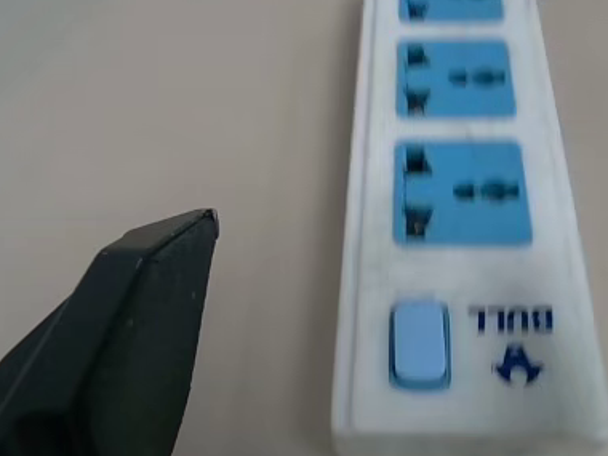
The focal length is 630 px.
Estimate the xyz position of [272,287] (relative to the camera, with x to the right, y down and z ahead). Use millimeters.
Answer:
(-8, 16, 180)

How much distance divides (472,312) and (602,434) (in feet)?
0.107

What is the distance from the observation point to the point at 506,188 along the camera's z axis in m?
0.147

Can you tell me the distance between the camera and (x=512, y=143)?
0.153 m

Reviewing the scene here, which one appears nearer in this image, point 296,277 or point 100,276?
point 100,276

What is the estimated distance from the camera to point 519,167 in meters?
0.148

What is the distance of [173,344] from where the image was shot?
0.280ft

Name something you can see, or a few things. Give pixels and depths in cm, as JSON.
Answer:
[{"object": "strip", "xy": [464, 216], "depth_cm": 14.2}]

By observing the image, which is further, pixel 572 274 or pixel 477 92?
pixel 477 92

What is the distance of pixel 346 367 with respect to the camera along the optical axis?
0.413 ft

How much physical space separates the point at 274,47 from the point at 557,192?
0.132 m

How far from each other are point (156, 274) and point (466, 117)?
0.349 feet

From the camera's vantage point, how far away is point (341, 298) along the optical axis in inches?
5.32

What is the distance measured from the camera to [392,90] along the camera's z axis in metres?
0.169

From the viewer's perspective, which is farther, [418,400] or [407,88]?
[407,88]

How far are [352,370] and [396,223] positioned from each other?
0.036 metres

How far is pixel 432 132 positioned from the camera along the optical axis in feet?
0.521

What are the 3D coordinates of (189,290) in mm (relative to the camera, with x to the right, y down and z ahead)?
(-16, 9, 94)
